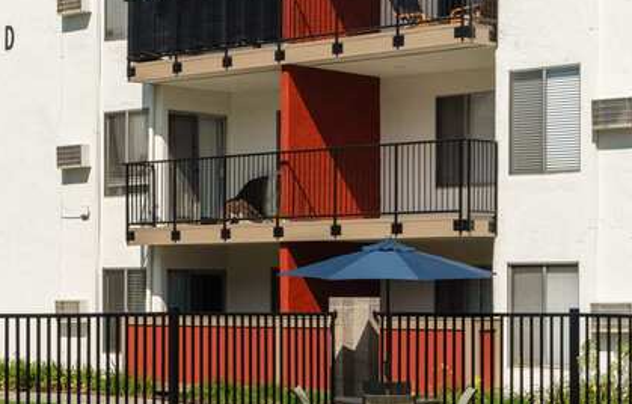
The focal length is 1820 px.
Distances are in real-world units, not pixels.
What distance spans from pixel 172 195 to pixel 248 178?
4.80 feet

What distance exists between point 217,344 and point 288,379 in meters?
0.94

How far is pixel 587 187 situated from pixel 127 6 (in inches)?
439

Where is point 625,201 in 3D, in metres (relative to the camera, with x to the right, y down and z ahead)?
(4.53, -0.01, 26.66)

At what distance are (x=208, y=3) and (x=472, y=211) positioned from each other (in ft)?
22.2

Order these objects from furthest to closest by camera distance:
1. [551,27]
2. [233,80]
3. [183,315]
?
1. [233,80]
2. [551,27]
3. [183,315]

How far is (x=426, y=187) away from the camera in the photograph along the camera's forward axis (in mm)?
31279

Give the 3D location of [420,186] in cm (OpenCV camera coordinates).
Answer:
(179, -27, 3141)

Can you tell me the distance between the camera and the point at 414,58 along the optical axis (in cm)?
3012

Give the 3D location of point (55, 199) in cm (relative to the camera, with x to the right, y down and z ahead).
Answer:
(-518, -5, 3637)

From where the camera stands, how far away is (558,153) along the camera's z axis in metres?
27.7

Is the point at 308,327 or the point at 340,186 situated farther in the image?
the point at 340,186

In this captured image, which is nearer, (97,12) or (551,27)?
(551,27)

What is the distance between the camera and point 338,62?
30913 mm

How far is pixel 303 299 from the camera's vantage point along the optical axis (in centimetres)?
3116

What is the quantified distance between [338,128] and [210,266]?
461 centimetres

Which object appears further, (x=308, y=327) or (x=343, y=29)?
(x=343, y=29)

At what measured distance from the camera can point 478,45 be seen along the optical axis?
1123 inches

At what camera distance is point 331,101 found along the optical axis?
3202cm

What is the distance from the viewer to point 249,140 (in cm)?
3509

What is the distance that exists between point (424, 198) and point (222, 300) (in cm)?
593

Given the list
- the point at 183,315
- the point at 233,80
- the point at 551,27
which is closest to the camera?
the point at 183,315

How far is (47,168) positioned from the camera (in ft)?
120
